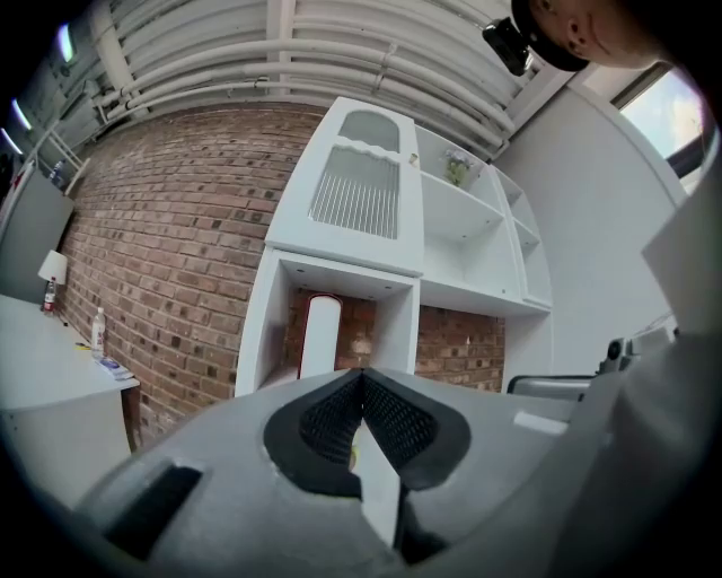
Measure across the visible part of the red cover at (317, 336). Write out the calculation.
Actual span ≈ 4.7 cm
Opposite edges: (303, 335), (336, 339)
Span in the image = √((336 - 303)² + (339 - 335)²) = 33 px
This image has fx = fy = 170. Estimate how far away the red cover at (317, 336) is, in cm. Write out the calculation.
Depth = focal length · actual span / span in the image = 170 · 4.7 / 33 = 24.2 cm
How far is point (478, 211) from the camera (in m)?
0.512
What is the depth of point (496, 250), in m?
0.527
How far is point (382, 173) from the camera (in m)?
0.375
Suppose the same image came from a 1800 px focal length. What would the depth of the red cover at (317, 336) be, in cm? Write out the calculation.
Depth = focal length · actual span / span in the image = 1800 · 4.7 / 33 = 256.4 cm
